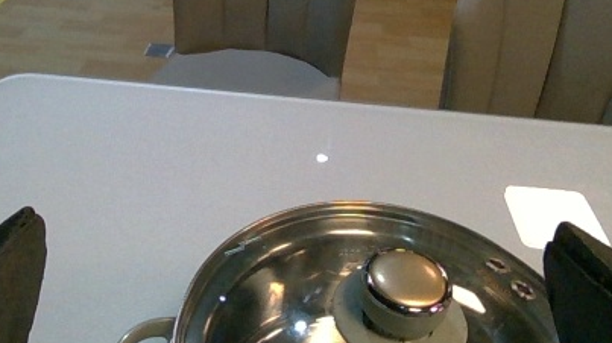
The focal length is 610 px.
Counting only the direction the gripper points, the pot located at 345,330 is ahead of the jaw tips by 13 cm.
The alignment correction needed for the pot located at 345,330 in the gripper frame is 5 cm right and 18 cm down.
